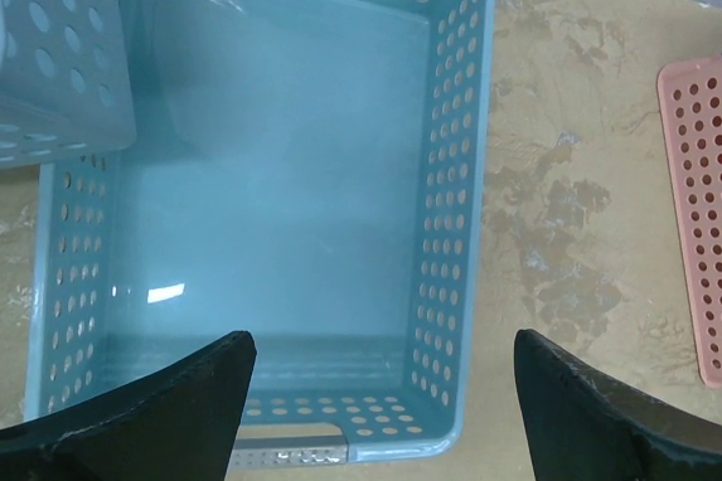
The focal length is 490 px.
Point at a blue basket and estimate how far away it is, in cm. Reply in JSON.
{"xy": [292, 200], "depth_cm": 32.3}
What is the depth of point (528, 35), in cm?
37.7
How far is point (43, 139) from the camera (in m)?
0.173
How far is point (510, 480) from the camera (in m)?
0.384
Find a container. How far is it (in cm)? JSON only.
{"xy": [66, 96], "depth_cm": 16.3}
